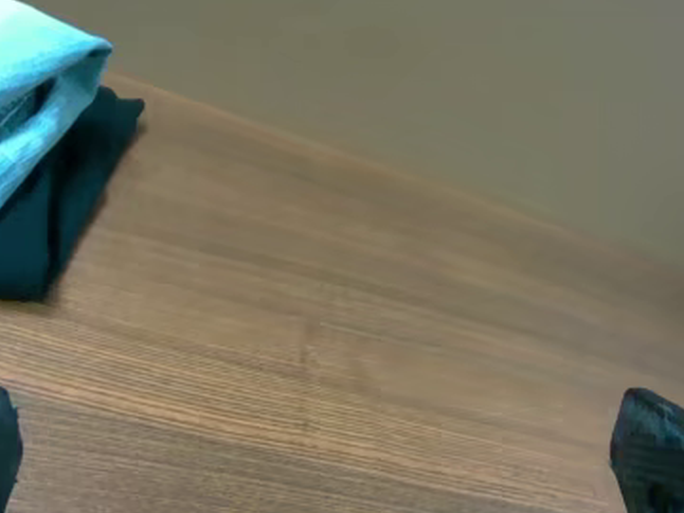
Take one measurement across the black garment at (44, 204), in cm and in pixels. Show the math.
Actual size ≈ 4.5 cm
Opposite edges: (21, 185), (80, 235)
Size in the image = √((80 - 21)² + (235 - 185)²) = 77 px
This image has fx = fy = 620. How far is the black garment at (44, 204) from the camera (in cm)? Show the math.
Depth = focal length × actual size / size in the image = 620 × 4.5 / 77 = 36.2 cm
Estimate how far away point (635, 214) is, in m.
0.698
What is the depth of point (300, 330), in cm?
38.1
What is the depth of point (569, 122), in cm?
63.4
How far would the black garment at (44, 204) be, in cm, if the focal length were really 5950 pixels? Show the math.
Depth = focal length × actual size / size in the image = 5950 × 4.5 / 77 = 347.7 cm
